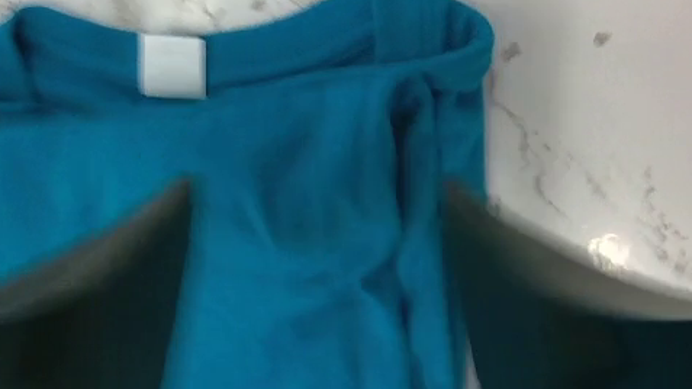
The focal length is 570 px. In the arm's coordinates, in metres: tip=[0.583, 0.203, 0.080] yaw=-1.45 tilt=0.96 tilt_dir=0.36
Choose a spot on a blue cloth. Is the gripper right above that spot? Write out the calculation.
Blue cloth: pixel (318, 347)
Where the gripper would land: (334, 187)
Gap right in the picture ≈ -0.013 m
Gap up in the picture ≈ -0.054 m
Picture right, in the arm's axes = (cos(yaw), sin(yaw)) = (cos(-1.45), sin(-1.45)) = (0.121, -0.993)
Picture up, in the arm's axes = (-sin(yaw), cos(yaw)) = (0.993, 0.121)
Move = gap right × picture right + gap up × picture up = -0.013 × (0.121, -0.993) + (-0.054) × (0.993, 0.121) = (-0.055, 0.006) m
New position = tip + move = (0.583, 0.203) + (-0.055, 0.006) = (0.528, 0.209) m
Distance to move = √((-0.055)² + 0.006²) = 0.055 m
Lined up (within 0.02 m)? 0.055 ≥ 0.02, so no
